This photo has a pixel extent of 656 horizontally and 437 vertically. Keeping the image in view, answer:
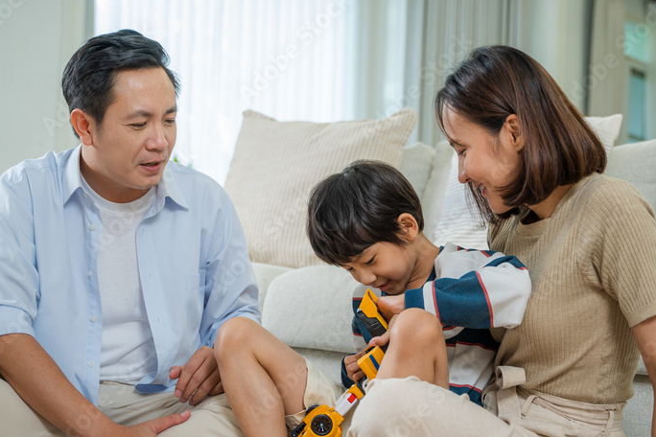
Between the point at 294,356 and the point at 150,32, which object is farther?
the point at 150,32

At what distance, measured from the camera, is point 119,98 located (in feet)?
4.56

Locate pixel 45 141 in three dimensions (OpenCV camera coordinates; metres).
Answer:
(-1.08, -0.30, 3.02)

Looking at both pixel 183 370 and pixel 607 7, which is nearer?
pixel 183 370

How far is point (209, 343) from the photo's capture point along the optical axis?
1.52 meters

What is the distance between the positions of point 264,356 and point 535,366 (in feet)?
1.47

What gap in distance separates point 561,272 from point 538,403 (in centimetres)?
20

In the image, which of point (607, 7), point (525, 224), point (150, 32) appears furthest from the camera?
point (607, 7)

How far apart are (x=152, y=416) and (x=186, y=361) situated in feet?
0.38

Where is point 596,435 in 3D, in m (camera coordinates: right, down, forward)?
(0.38, 0.31, 1.10)

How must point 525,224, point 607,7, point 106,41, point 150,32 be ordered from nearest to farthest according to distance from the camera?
1. point 525,224
2. point 106,41
3. point 150,32
4. point 607,7

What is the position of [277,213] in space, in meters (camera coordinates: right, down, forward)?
(-0.15, -0.02, 2.38)

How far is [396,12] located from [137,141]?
3354 mm

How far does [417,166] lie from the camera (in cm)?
257

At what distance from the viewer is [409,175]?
2.56 meters

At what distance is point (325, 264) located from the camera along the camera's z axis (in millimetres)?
2053

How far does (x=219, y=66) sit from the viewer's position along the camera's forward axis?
3.59 meters

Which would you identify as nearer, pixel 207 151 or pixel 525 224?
pixel 525 224

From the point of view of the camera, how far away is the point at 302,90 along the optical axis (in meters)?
4.00

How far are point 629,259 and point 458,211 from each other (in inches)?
45.7

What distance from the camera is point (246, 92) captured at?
369 cm

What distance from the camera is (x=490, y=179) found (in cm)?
114

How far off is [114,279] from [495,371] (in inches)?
27.7
